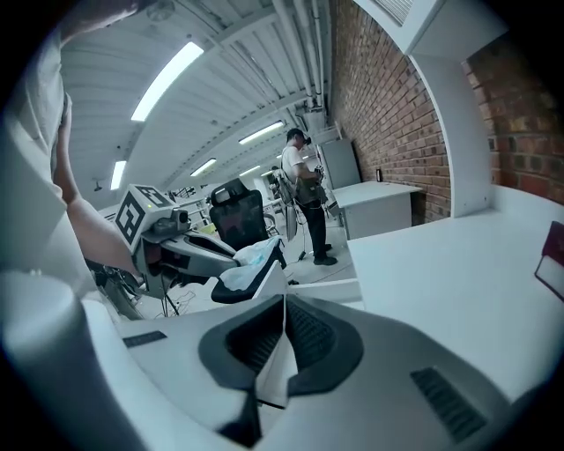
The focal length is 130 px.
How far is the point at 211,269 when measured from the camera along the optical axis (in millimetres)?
154

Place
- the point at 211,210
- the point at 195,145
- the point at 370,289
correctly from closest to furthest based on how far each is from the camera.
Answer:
the point at 370,289 < the point at 211,210 < the point at 195,145

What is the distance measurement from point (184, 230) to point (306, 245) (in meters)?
2.198

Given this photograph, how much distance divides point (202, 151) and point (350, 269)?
166.96 inches

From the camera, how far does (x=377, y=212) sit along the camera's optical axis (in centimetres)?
80.2

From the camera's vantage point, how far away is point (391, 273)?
0.206 m

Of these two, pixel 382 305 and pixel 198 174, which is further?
pixel 198 174

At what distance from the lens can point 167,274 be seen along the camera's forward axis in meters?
0.152

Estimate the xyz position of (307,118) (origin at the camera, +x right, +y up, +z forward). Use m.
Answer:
(0.565, 2.693, 2.729)

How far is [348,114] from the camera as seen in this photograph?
1521 millimetres

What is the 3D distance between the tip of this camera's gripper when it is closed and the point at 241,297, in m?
0.810

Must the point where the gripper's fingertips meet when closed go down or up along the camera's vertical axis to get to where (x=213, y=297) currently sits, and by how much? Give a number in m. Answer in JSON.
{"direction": "down", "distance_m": 0.421}

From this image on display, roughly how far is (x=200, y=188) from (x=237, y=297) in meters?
4.629

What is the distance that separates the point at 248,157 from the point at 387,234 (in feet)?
14.551

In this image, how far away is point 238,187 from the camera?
3.560ft

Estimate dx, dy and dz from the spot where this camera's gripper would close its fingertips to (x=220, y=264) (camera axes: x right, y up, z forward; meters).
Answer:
(-0.073, 0.006, 0.049)

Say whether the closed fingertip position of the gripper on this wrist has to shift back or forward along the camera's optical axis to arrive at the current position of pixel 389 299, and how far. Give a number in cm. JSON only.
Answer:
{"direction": "forward", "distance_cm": 5.6}

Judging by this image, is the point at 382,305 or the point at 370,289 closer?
the point at 382,305

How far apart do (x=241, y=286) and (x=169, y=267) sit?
11.3 cm

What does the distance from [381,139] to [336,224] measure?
181.5 cm

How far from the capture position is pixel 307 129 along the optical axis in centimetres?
348.5

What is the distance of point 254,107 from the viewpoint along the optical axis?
2231 millimetres

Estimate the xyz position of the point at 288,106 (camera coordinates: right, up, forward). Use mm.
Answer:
(95, 2623, 2292)

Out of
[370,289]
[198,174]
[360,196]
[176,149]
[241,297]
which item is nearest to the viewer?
[370,289]

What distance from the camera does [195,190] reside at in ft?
13.447

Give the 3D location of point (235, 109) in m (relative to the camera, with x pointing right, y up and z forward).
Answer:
(-0.985, 2.402, 2.104)

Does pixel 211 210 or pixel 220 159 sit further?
pixel 220 159
